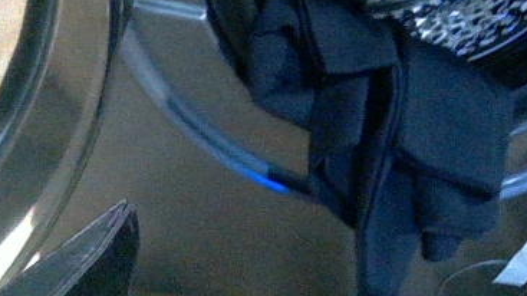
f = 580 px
With respect to the gripper, is the clothes at [375, 127] located on the left or on the right? Reply in plain English. Answer: Looks like right.
How far is the clothes at [375, 127] in front of your fingers, counting only the gripper's forward direction? Reply in plain English. Answer: Estimated 279 mm.
